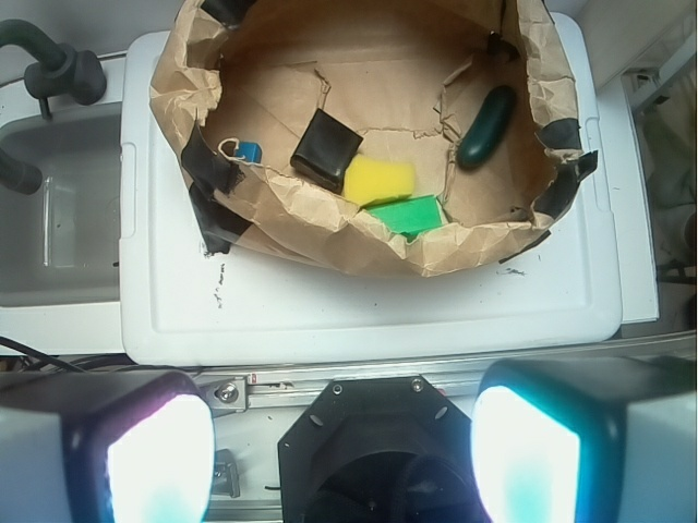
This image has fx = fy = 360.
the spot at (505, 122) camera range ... 272 mm
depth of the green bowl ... not in this picture
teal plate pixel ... not in view
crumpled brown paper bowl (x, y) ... (328, 223)
